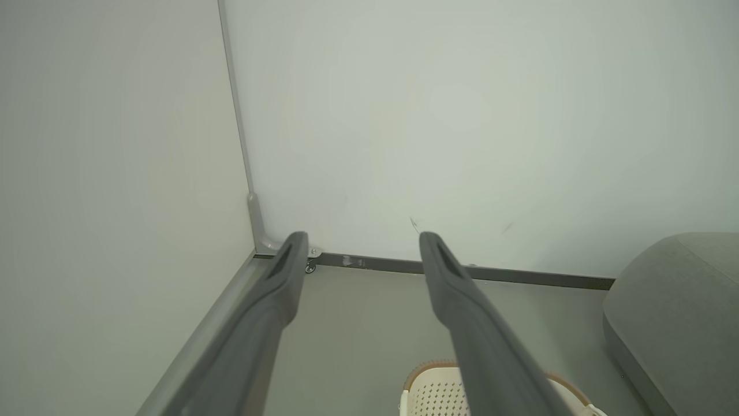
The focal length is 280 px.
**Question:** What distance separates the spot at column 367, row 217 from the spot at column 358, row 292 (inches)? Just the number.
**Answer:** 8.8

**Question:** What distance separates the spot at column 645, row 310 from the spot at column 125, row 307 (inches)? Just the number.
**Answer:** 37.3

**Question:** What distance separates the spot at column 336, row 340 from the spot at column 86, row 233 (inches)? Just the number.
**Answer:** 20.4

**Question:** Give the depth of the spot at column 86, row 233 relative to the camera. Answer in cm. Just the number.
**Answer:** 37.6

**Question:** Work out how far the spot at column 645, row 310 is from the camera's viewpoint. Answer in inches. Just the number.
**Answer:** 20.4

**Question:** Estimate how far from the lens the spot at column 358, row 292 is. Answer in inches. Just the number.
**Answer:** 32.3

